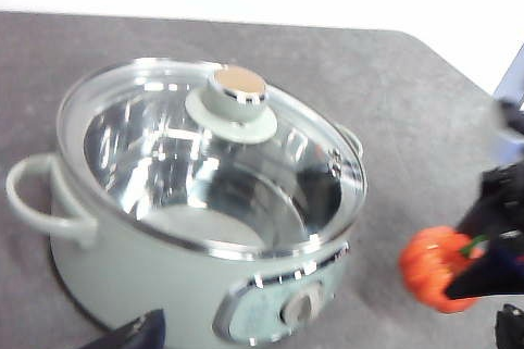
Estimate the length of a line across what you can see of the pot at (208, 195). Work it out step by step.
True size ≈ 23.8 cm
Opposite edges: (57, 125), (334, 292)
Apparent size = √((334 - 57)² + (292 - 125)²) = 323 px
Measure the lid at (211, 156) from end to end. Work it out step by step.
True size ≈ 23.8 cm
Opposite edges: (60, 112), (362, 201)
Apparent size = √((362 - 60)² + (201 - 112)²) = 315 px
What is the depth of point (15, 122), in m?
0.535
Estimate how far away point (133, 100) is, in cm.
42.6
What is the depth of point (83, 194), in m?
0.321
